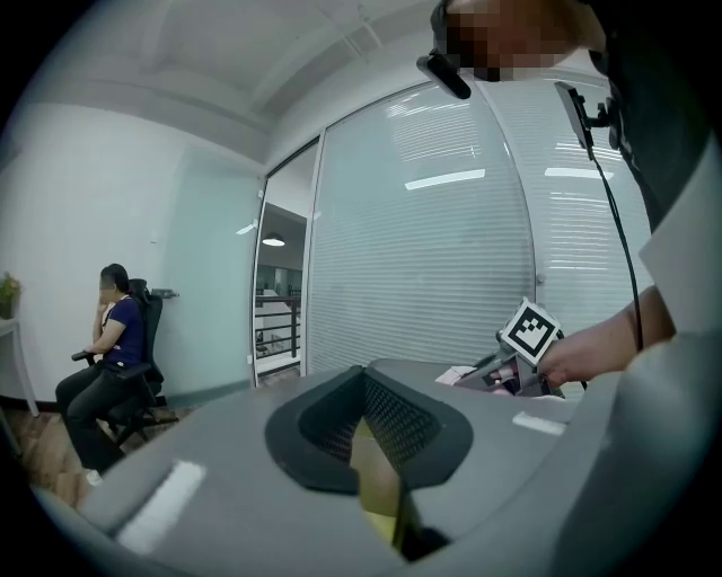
What's the straight distance from pixel (476, 367) over to pixel (241, 334)? Give it in cm. Leave out the unit.
=> 194
camera distance: pixel (476, 367) less than pixel (249, 316)? (yes/no)
=> yes
Find the distance between pixel (514, 329) and the camera. Give it in cm. Leave out the unit.
=> 18
please estimate depth for pixel (241, 334)
Give it in cm. Leave out the unit.
=> 151
Find the depth of pixel (254, 221). Give it in cm. Leave out the unit.
=> 158
Which is nearest the camera out of pixel (499, 231) and pixel (299, 172)?
=> pixel (499, 231)
distance from pixel (249, 316) to pixel (514, 329)? Give it in cm. Leave out the unit.
=> 198
how far is pixel (499, 231) from pixel (299, 172) in real life
Give it in cm. Leave out the unit.
=> 218
